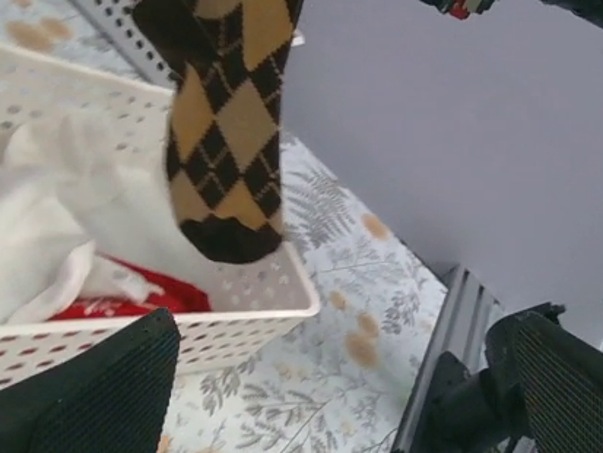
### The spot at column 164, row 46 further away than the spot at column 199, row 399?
no

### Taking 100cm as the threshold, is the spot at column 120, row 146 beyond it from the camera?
no

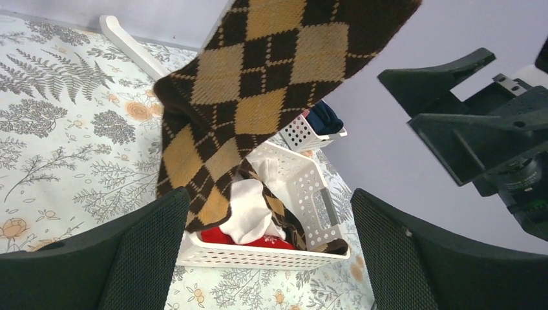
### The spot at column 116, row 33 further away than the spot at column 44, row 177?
yes

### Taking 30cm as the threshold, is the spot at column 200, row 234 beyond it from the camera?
yes

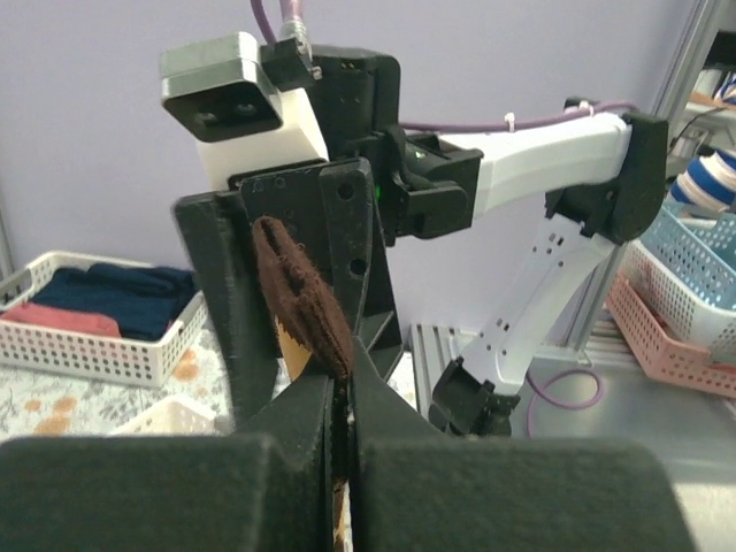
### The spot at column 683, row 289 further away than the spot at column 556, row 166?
yes

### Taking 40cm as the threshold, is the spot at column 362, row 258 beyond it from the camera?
no

